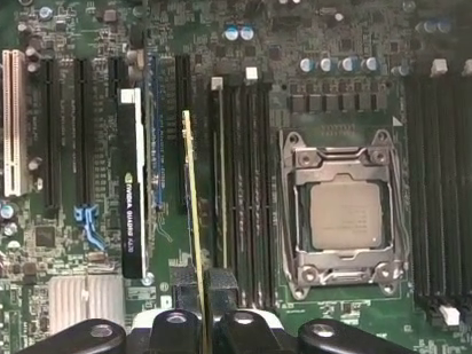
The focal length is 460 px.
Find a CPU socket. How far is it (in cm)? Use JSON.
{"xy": [340, 213], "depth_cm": 27.4}
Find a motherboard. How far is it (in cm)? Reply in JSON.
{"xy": [295, 70], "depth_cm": 28.3}
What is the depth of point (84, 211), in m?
0.26
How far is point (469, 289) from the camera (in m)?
0.28
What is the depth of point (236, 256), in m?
0.28
